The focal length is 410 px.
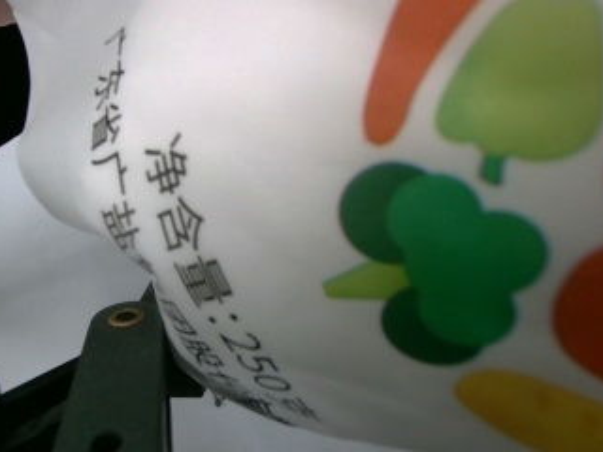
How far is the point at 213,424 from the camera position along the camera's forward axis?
0.462ft

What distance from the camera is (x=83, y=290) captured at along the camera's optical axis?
19.7 centimetres

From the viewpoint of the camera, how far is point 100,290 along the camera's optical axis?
195mm

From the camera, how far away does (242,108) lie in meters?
0.055

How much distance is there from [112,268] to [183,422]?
0.094m

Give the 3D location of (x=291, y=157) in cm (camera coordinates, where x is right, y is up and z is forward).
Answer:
(-0.1, 0.9, 5.3)

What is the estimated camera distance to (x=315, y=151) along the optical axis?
52 mm

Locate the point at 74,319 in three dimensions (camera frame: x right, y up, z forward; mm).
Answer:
(-108, -44, 186)

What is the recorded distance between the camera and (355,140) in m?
0.050

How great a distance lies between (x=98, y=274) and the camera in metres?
0.203

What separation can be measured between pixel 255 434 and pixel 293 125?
11.8 centimetres

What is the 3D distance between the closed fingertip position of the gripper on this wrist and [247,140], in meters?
0.061

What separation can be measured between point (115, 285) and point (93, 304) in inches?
0.53

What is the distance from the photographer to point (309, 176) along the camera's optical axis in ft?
0.174

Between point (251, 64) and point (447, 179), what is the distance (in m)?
0.029

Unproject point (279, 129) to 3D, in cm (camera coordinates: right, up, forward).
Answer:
(-0.3, 1.3, 5.3)

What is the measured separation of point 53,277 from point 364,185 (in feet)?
0.699

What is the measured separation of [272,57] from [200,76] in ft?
0.038

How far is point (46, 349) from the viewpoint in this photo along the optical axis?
17.8 cm
